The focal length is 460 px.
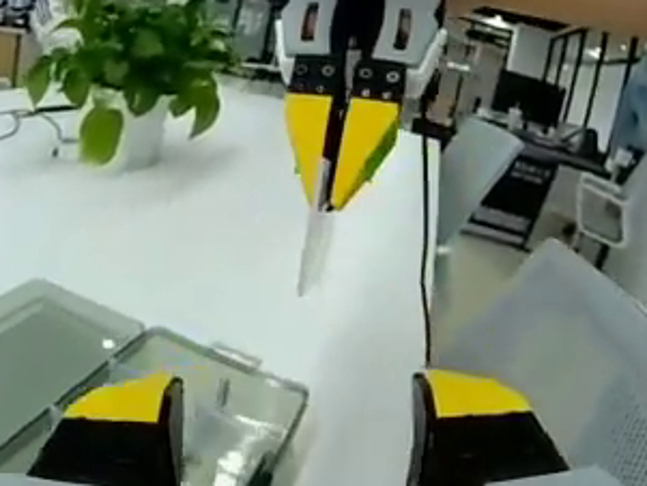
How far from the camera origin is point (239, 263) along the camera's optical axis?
1.648ft

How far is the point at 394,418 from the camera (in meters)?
0.333

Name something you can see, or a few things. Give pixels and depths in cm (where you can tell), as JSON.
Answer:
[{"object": "open plastic box", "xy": [250, 398], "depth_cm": 28.2}, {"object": "thin clear plastic divider", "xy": [312, 250]}]

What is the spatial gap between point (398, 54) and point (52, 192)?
0.531 meters

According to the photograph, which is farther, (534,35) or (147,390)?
(534,35)

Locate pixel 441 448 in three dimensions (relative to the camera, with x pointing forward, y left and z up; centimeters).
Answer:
(8.0, -2.3, -4.0)

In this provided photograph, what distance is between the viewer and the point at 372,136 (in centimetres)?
17.8

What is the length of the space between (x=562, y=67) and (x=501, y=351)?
18.795 ft

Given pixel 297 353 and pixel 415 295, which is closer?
pixel 297 353

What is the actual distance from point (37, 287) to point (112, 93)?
39.8 centimetres

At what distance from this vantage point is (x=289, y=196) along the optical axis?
0.754 metres

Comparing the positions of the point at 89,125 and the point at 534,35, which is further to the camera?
the point at 534,35

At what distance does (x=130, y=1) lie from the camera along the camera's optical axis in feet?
1.930

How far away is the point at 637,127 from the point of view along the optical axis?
220.8 cm

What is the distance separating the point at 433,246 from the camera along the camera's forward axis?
2.257 ft

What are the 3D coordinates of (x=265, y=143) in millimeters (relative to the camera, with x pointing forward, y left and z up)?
(1066, 139, 240)

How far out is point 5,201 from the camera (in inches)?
18.52

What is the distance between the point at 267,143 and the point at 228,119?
25.2 centimetres
